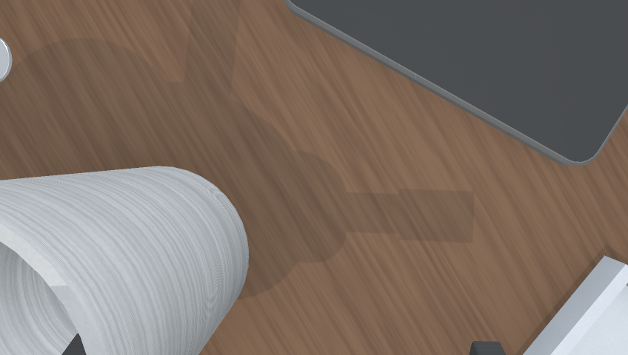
Tell me the distance from the camera to the point at (x=332, y=35). Report lengths in centimeters. Digits only. -> 18
Which sits closer to the camera, the mug at (x=117, y=262) or the point at (x=152, y=28), in this frame? -> mug at (x=117, y=262)
What depth does the camera see the point at (x=586, y=129) at, in centimeters? Digits only. -> 17
Can you tell how far the phone at (x=501, y=61) is from the camera, in centimeters? Digits only. -> 17
I want to know how far the mug at (x=117, y=262) is from the phone at (x=501, y=61). Report lengths in centimeters. Digits only. -> 16
Work out how far the point at (x=138, y=66) is from the camera's viewpoint. Report lengths in centimeters. Digits only. -> 19
How distant is the point at (x=449, y=80) from the point at (x=152, y=28), in centimeters? Digits only. -> 13
Where along the depth axis is the point at (x=201, y=75), counting from the camera, in centimeters? Digits only. -> 18
